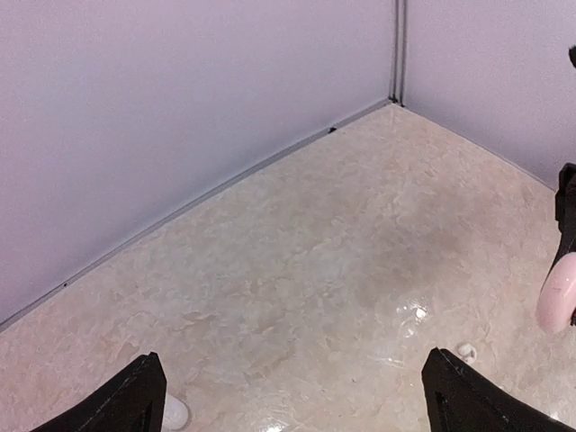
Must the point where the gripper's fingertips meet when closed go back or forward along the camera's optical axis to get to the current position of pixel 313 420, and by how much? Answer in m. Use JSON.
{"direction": "forward", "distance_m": 0.212}

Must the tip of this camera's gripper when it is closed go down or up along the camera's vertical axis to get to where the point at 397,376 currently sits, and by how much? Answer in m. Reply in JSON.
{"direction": "down", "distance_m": 0.139}

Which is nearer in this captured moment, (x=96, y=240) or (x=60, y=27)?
(x=60, y=27)

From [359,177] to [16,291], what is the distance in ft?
2.299

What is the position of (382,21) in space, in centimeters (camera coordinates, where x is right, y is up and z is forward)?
(22.2, 46.6, 63.9)

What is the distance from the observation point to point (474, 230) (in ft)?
1.500

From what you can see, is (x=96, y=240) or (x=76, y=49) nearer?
(x=76, y=49)

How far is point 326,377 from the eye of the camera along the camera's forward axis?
34.2cm

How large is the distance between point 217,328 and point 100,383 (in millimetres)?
197

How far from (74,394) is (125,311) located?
0.518 feet

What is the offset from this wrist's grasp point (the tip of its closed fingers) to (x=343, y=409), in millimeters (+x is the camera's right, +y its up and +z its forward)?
(60, -168, 218)

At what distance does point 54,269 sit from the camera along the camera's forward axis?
481 mm

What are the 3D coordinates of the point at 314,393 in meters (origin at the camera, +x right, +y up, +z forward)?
(0.030, -0.206, 0.330)

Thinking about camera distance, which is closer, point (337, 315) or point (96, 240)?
point (337, 315)

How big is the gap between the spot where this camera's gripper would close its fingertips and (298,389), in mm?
285

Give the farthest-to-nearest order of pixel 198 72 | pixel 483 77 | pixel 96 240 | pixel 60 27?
pixel 483 77
pixel 96 240
pixel 198 72
pixel 60 27

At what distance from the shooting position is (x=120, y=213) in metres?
0.523

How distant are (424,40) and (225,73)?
500mm

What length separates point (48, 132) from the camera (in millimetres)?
368

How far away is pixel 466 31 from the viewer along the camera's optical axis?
546mm

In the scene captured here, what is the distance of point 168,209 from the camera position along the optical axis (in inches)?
23.07

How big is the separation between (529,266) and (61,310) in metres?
0.776

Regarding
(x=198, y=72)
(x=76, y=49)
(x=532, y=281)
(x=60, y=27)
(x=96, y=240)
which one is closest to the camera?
(x=60, y=27)

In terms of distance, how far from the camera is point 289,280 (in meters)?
0.443

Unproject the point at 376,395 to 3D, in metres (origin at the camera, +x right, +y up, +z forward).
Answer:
(0.101, -0.206, 0.318)

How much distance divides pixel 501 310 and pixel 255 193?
453mm

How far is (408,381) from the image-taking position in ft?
1.057
